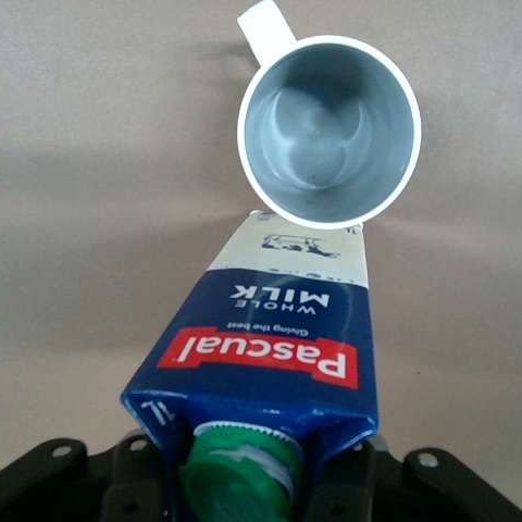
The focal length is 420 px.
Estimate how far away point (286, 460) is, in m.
0.104
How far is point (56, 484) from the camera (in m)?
0.101
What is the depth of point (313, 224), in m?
0.194
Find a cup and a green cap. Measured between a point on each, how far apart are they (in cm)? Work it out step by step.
Cup: pixel (328, 131), depth ~ 27.5 cm
Green cap: pixel (239, 475), depth ~ 9.8 cm
Gap across the image ~ 14.2 cm
Depth gap = 27.5 - 9.8 = 17.7 cm
Straight-line distance = sqrt(gap across the image**2 + depth gap**2) = sqrt(14.2**2 + 17.7**2) = 22.7 cm
